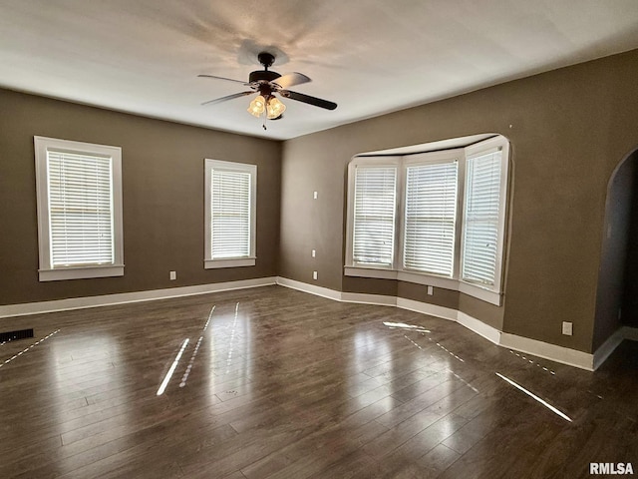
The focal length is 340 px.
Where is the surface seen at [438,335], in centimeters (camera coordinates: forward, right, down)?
(404, 141, 113)

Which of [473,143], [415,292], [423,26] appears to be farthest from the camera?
[415,292]

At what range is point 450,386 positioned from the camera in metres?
2.81

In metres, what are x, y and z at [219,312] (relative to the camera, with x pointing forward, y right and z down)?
(4.79, -1.39, 1.03)

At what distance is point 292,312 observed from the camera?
488 centimetres

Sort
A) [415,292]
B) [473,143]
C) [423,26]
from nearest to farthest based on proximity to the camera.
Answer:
[423,26] < [473,143] < [415,292]

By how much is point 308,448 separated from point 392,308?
3.39 metres

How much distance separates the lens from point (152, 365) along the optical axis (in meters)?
3.06

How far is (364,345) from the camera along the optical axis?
3.67m

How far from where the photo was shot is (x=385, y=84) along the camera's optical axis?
374cm

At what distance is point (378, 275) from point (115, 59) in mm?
4254

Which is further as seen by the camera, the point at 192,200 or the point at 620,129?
the point at 192,200

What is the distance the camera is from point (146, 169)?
5.25 meters

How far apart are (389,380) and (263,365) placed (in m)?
1.12

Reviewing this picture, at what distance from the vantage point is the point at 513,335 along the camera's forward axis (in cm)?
363

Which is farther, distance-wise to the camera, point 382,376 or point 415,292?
point 415,292

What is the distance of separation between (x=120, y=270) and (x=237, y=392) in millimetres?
3449

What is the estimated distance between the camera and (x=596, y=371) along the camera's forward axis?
3146 mm

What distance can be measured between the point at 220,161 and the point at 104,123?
178 centimetres

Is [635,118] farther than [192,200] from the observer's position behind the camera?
No

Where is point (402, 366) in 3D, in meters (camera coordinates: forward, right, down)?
(3.18, 0.77, 1.18)

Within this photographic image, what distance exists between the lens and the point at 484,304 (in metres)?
4.04

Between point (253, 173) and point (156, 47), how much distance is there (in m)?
3.48
